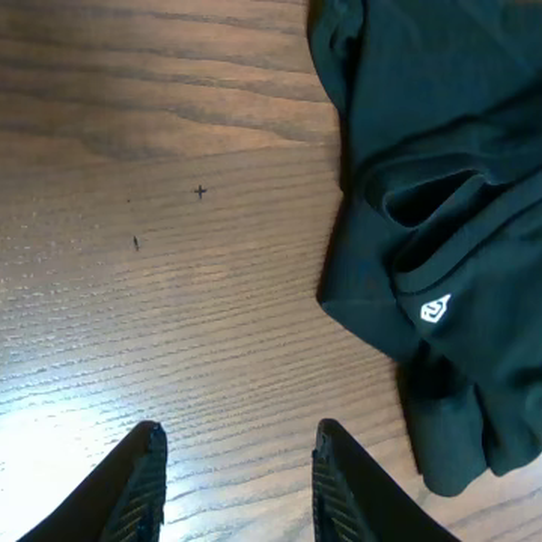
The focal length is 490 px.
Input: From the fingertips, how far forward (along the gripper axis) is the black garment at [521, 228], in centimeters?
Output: Around 17.5 centimeters
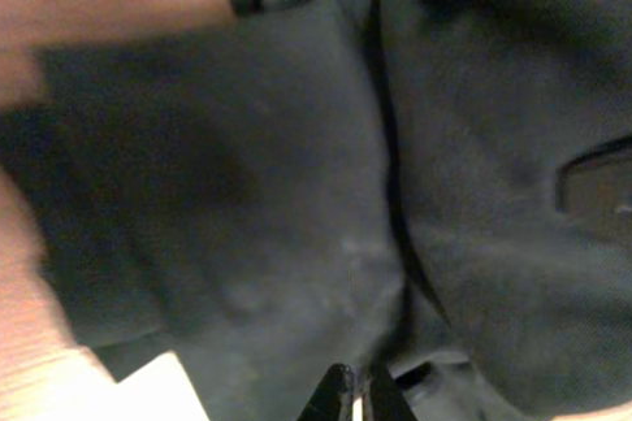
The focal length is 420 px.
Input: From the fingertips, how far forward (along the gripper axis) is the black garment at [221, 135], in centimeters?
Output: Around 10.8 centimeters
